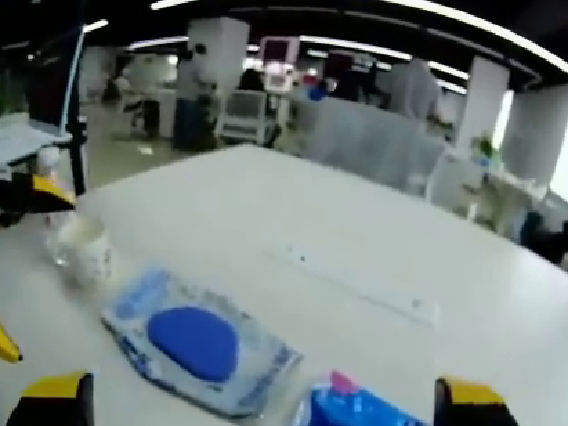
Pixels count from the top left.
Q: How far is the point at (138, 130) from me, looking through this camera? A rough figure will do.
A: 390cm
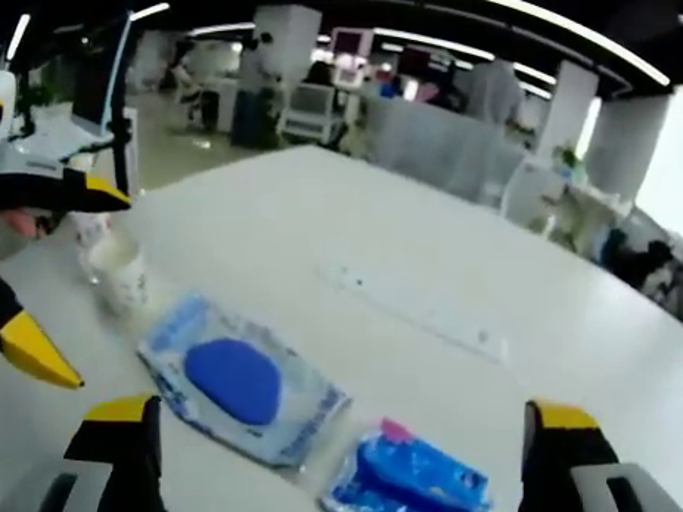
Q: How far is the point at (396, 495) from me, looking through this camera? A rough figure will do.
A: 20cm
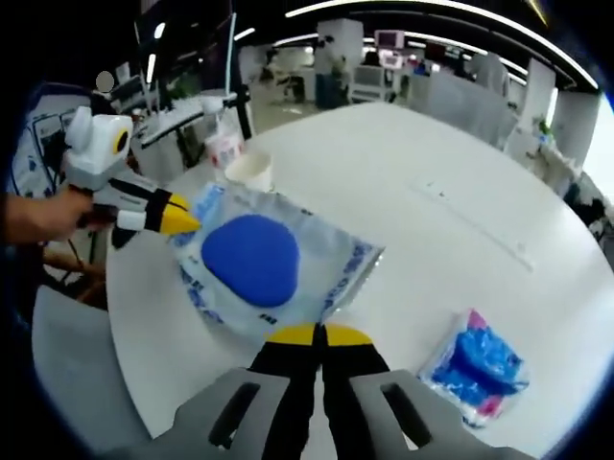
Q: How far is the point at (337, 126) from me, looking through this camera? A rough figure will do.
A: 55cm
